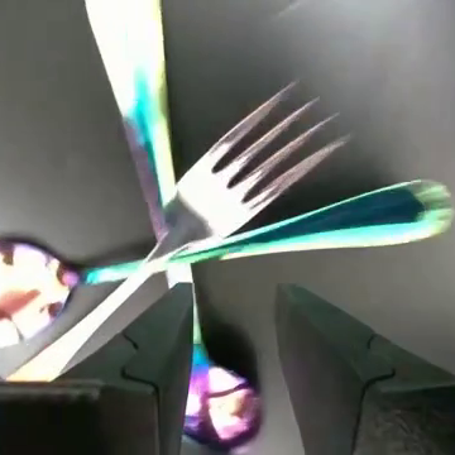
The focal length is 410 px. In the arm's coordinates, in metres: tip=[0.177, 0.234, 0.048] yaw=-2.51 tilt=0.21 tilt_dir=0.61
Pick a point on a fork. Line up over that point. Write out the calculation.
Fork: pixel (215, 204)
Going straight down, the gripper lands at: (251, 232)
Error right in the image ≈ -0.014 m
Error up in the image ≈ 0.010 m
Image right, in the arm's axes = (cos(yaw), sin(yaw)) = (cos(-2.51), sin(-2.51)) = (-0.807, -0.590)
Image up, in the arm's axes = (-sin(yaw), cos(yaw)) = (0.590, -0.807)
Move = error right · image right + error up · image up = -0.014 · (-0.807, -0.590) + 0.010 · (0.590, -0.807) = (0.017, 0.000) m
New position = tip + move = (0.177, 0.234) + (0.017, 0.000) = (0.194, 0.234) m
Length of the move = √(0.017² + 0.000²) = 0.017 m
Lined up already (within 0.02 m)? 0.017 < 0.02, so yes
